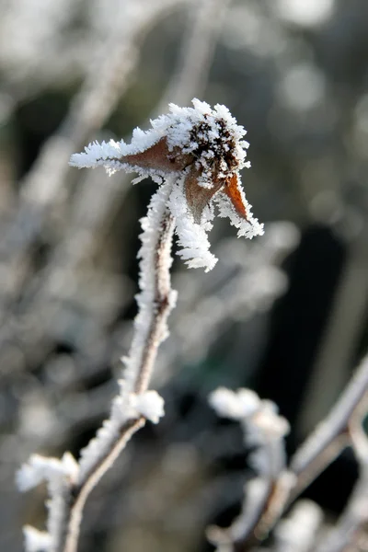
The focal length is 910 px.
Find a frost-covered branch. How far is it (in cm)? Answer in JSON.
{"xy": [261, 460], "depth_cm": 19.5}
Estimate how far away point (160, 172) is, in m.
0.132
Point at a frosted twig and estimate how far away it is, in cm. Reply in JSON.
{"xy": [184, 207], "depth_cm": 13.0}
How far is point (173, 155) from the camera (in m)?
0.130
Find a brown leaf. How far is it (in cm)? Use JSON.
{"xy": [159, 158], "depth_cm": 13.1}
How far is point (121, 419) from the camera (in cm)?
14.9
